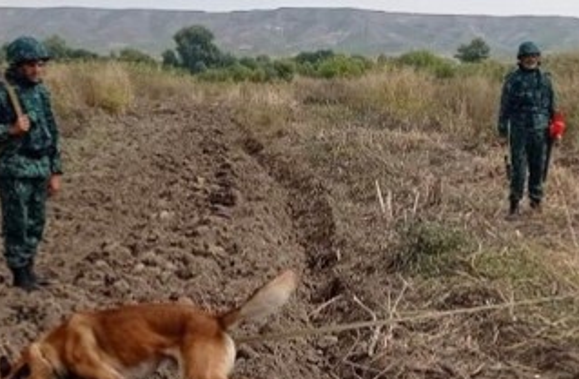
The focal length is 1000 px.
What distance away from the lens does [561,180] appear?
1257 cm

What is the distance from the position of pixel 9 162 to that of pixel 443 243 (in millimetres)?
3492

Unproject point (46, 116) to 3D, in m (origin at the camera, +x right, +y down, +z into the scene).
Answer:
(-1.79, -0.53, 7.51)

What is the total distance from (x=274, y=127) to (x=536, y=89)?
9.91 metres

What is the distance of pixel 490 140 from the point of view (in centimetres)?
1824

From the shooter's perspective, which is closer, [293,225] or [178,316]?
[178,316]

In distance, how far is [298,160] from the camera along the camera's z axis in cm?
1525

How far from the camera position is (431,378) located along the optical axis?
552cm

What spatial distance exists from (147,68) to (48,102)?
31524 millimetres

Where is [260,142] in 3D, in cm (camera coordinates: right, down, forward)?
(-52, -84, 1820)

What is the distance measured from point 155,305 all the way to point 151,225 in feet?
17.1

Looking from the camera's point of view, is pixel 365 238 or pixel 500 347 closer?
pixel 500 347

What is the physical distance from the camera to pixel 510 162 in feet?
35.8

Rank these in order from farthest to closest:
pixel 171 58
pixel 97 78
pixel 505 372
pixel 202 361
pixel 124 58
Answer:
pixel 171 58
pixel 124 58
pixel 97 78
pixel 505 372
pixel 202 361

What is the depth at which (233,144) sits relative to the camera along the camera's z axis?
1833 cm

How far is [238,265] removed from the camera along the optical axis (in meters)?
8.42

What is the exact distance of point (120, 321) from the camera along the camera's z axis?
4917 mm

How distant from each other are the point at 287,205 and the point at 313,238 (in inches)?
77.3

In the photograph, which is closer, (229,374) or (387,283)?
(229,374)

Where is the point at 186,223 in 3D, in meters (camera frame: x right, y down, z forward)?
(-1.06, 0.36, 10.32)

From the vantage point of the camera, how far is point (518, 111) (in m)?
10.7

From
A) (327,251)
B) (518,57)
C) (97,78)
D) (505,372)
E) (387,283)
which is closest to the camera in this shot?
(505,372)

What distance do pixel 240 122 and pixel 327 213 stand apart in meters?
11.3
